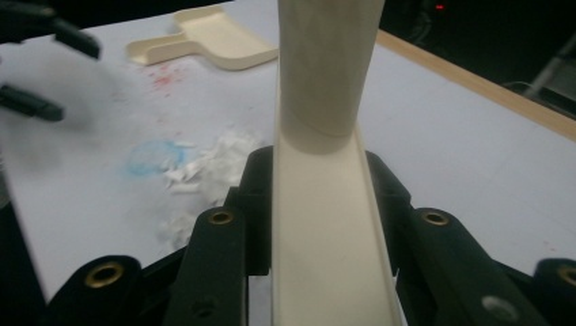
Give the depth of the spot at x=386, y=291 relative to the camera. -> 6.6 centimeters
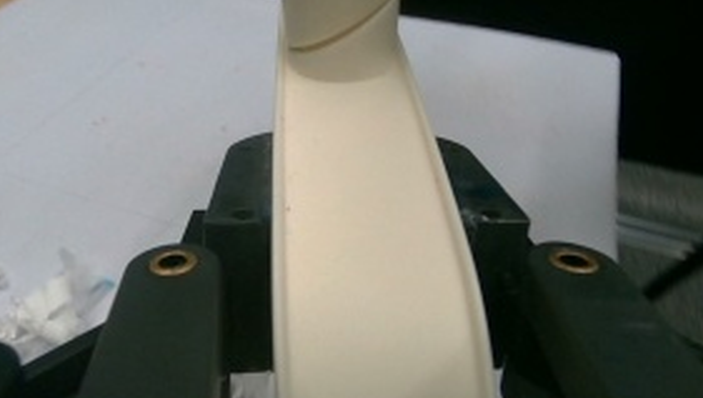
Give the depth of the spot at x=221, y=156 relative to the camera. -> 32.5 centimeters
